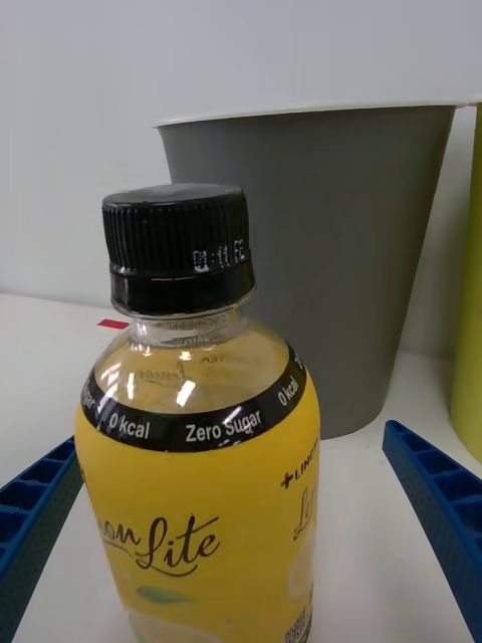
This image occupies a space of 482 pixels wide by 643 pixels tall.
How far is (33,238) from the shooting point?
0.580m

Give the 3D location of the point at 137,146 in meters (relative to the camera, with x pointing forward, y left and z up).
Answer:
(0.449, 0.114, 0.204)

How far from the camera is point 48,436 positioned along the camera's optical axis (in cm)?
32.5

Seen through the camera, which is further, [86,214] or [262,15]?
[86,214]

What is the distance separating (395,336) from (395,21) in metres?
0.253

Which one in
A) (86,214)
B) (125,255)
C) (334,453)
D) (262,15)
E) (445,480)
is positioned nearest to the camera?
(125,255)

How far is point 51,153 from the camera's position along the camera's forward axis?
49.9cm

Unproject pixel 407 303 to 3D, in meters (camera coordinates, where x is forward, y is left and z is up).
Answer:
(0.290, -0.126, 0.015)

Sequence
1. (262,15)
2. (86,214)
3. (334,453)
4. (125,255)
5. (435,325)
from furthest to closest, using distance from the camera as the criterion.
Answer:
(86,214) → (435,325) → (262,15) → (334,453) → (125,255)

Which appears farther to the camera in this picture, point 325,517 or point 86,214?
point 86,214

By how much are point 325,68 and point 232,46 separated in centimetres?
9.3

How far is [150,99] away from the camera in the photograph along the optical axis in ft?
1.376

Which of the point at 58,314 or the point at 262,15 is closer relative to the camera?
the point at 262,15

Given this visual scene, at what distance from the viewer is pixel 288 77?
35.9 centimetres

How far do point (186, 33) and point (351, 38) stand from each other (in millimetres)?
159

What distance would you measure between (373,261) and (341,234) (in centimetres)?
2.9

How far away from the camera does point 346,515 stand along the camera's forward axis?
24.1cm

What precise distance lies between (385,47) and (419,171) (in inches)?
6.99

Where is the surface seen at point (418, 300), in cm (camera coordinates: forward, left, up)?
(39.4, -18.2, 2.4)

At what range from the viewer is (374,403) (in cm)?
31.0

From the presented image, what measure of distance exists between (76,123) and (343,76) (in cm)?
31.2

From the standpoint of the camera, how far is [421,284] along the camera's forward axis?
1.274 feet

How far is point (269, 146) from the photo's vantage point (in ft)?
0.662
